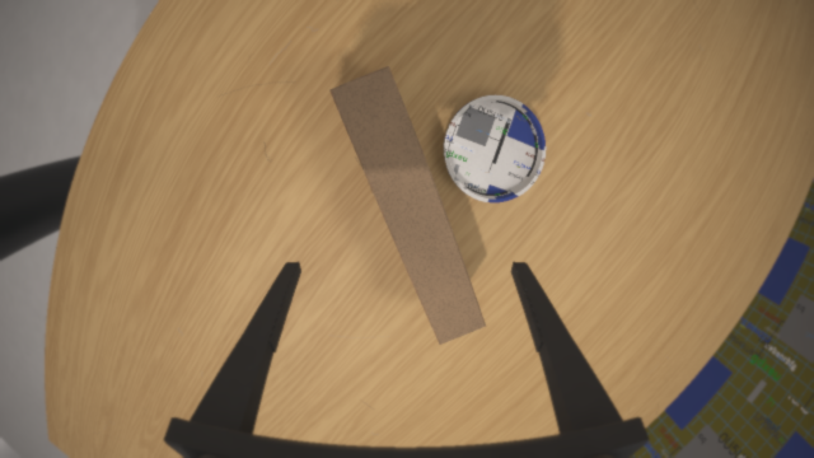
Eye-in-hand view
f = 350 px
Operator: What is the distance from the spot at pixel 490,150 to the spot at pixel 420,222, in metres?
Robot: ~0.063 m.
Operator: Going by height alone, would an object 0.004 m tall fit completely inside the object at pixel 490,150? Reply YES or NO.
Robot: YES.
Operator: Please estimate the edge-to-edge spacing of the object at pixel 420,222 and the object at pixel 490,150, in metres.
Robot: ~0.012 m.
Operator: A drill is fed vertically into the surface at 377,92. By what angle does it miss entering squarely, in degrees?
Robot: ~0°.
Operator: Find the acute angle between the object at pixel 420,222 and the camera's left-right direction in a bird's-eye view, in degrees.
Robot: ~69°.
